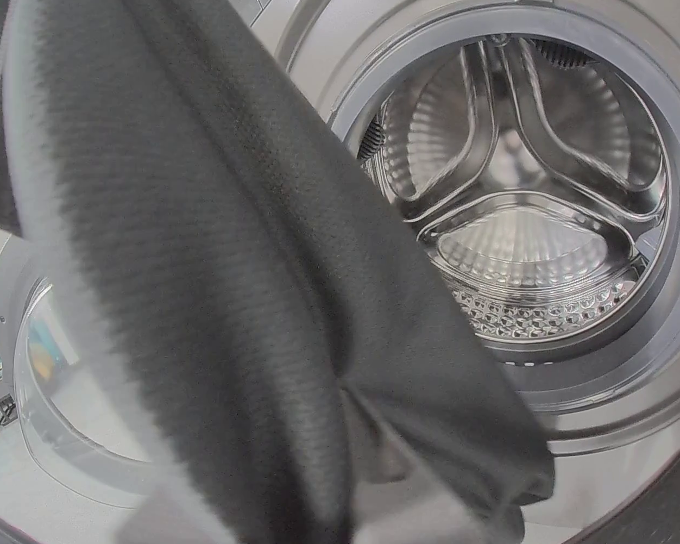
How far into the scene is point 353,24, counting from the camera? Estimated at 15.5 centimeters.
Depth check: which is nearer the camera, point 526,367 or point 471,154? The closer one is point 526,367.
At what distance from the camera does point 385,61 appear? About 15.5 centimeters from the camera.
i need the depth for point 244,3 16.9 centimeters.
ok so point 473,28 and point 354,107, which one is further away from the camera in this shot It would be point 354,107.
How far is point 354,107 to point 471,154? Roughly 30.3 centimeters in a straight line.
What's the 3D distance point 473,28 to point 385,61? Somewhere around 6.0 centimeters.
Give me the direct distance from point 353,24 to point 526,367. The distance is about 34.6 centimeters.
